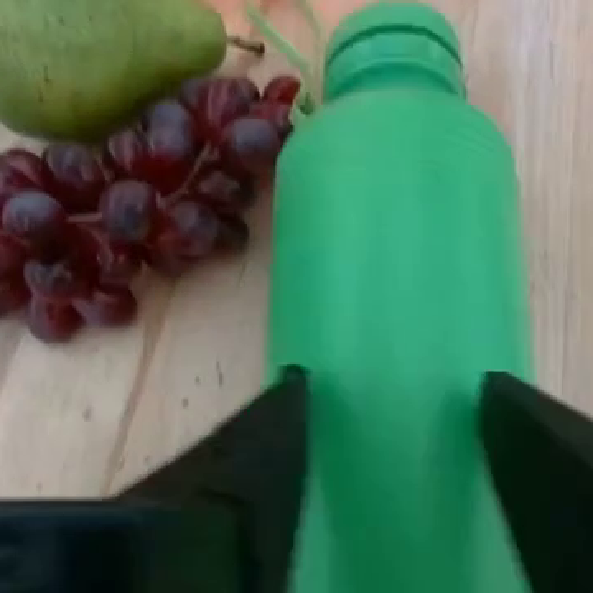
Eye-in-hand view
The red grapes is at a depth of 168 mm.
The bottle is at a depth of 109 mm.
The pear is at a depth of 170 mm.
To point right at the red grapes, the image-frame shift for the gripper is up.
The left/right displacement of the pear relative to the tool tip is 98 mm left.
